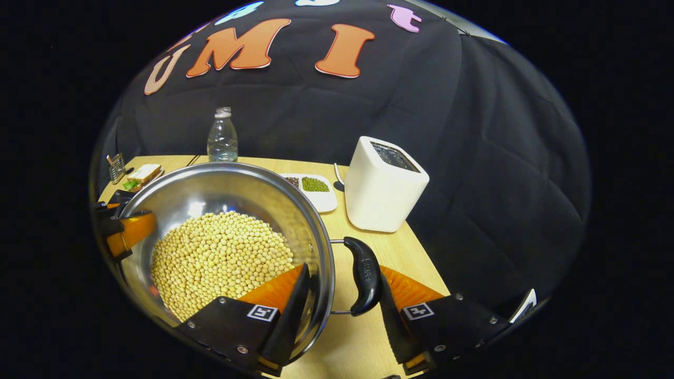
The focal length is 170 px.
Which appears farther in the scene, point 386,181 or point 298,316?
point 386,181

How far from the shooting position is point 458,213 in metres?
0.59

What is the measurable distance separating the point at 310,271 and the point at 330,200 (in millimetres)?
272

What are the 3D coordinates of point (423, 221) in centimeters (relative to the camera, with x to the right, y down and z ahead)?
(42.6, 16.0, 75.6)

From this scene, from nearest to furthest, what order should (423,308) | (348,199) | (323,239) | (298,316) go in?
(423,308), (298,316), (323,239), (348,199)

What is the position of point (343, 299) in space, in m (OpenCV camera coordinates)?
(0.008, 0.178, 0.205)

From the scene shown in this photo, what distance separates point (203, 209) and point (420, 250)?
1.404ft

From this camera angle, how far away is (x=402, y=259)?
296 millimetres

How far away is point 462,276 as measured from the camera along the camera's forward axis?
495mm

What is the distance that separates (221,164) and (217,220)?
9.4 cm

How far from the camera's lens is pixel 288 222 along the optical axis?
203 mm

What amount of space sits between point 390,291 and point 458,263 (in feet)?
2.33

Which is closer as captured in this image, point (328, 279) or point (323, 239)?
point (328, 279)

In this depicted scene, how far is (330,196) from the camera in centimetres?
42.5

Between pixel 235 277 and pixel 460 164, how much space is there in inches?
32.49

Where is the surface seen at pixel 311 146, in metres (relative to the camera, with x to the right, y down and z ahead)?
(-0.106, -0.214, 0.646)

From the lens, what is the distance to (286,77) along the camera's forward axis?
0.43 metres

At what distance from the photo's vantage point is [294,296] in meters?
0.09

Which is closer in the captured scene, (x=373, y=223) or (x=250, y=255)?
(x=250, y=255)

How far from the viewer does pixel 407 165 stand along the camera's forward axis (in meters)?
0.35

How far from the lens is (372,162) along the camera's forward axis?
29.7 cm

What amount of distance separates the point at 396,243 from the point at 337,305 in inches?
7.89

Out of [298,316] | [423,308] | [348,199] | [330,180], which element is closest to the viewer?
[423,308]
